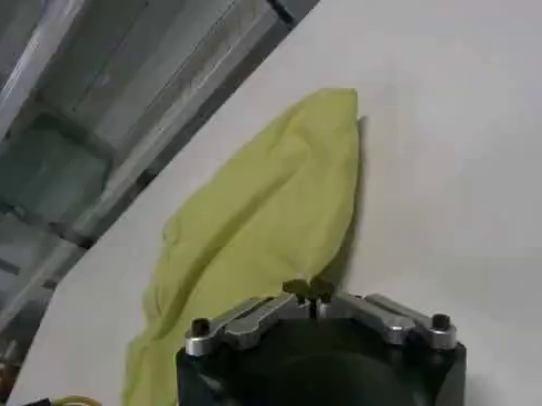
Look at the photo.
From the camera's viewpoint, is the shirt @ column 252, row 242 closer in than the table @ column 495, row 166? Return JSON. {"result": false}
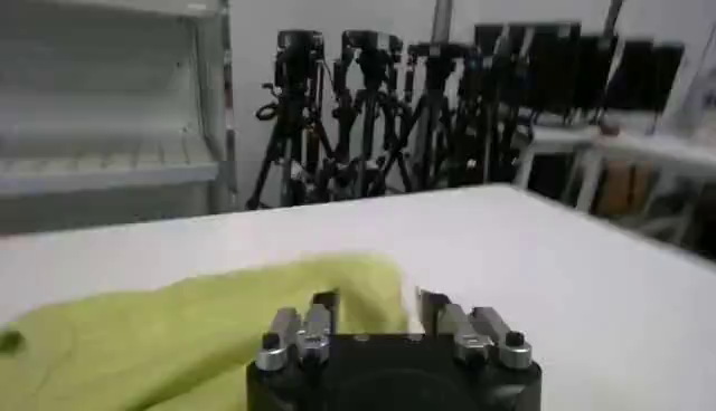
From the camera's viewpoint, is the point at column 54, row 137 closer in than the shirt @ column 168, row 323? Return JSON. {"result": false}
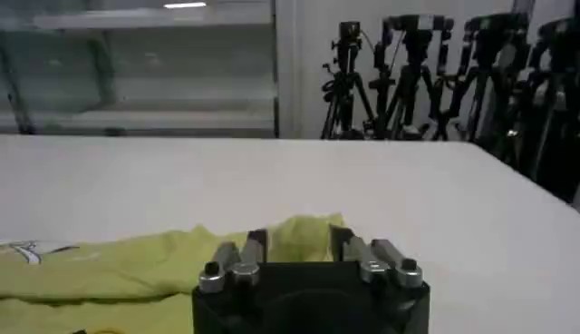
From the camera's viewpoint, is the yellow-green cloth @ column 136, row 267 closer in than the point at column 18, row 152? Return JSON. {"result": true}
